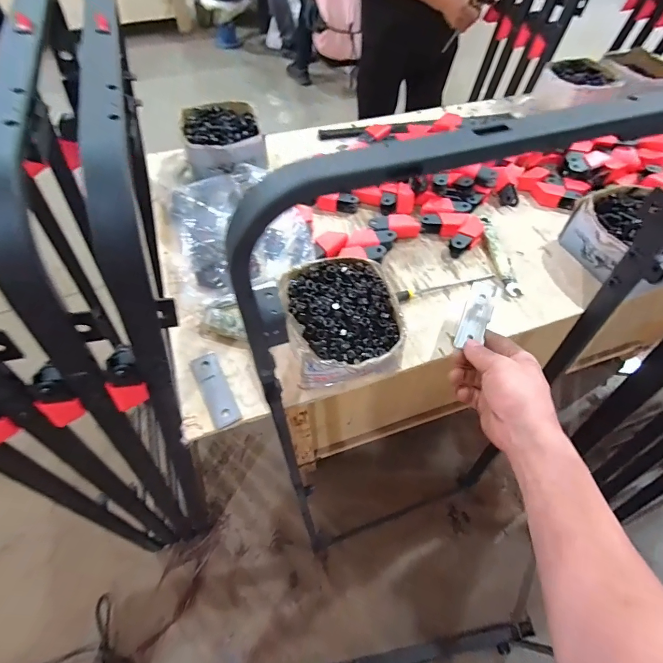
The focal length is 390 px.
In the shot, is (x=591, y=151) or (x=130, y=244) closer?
(x=130, y=244)

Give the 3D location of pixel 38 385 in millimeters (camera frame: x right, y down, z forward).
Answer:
(-270, 50, 366)

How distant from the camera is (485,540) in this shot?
1.065 metres

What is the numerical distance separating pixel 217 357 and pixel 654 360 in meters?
0.869

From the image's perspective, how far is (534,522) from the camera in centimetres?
34.6

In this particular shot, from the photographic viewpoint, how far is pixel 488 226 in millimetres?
658

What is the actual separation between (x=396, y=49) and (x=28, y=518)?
180.8 cm

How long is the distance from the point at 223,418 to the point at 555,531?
1.185 ft

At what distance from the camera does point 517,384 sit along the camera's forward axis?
1.242ft

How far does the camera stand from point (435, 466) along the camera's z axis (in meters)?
1.155

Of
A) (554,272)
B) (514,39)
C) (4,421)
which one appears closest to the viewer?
(4,421)

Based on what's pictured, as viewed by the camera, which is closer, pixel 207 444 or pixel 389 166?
pixel 389 166

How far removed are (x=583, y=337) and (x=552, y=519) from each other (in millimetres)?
351

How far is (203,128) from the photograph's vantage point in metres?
0.677

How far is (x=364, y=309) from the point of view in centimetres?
47.5

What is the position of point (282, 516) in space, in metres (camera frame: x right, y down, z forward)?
(-0.135, 0.514, 1.095)

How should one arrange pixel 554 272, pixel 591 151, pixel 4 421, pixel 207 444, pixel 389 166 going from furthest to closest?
pixel 207 444
pixel 591 151
pixel 554 272
pixel 4 421
pixel 389 166

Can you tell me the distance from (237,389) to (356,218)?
1.204ft

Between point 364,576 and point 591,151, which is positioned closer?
point 591,151

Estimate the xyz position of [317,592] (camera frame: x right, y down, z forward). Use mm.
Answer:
(-36, 677, 1024)

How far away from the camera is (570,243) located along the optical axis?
0.622 meters

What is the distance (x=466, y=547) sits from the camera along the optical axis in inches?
42.07

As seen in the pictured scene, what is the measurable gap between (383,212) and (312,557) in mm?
913
